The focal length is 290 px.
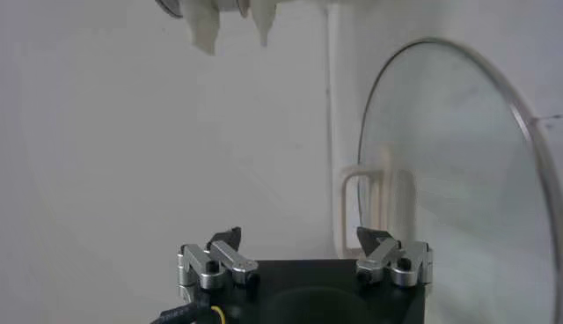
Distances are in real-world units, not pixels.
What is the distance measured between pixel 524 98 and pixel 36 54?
2.371ft

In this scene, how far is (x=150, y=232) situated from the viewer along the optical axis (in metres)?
0.61

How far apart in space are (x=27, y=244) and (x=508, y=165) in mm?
805

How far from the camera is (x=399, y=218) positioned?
0.30 meters

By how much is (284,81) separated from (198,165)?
0.24m

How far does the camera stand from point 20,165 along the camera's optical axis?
56.5cm

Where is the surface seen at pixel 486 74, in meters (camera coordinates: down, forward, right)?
(-0.055, 0.175, 0.123)

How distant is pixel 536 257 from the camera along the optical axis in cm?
14.9

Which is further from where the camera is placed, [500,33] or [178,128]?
[178,128]

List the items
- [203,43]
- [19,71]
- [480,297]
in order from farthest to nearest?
1. [19,71]
2. [203,43]
3. [480,297]

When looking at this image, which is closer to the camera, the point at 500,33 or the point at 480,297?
the point at 500,33

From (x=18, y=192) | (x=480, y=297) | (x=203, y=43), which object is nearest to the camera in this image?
(x=480, y=297)

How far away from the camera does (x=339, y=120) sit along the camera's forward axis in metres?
0.53

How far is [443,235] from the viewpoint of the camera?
0.739 feet

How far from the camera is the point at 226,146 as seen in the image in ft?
1.95

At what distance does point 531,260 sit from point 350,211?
334mm

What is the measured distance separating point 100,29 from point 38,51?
0.12 metres

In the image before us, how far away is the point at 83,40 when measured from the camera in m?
0.54

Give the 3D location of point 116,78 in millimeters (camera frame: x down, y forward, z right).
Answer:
(-167, 557, -326)

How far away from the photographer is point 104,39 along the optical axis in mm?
543

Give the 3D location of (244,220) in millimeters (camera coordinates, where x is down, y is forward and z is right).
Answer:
(120, 622, -86)

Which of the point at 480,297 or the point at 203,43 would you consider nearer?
the point at 480,297

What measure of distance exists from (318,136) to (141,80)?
36.9cm
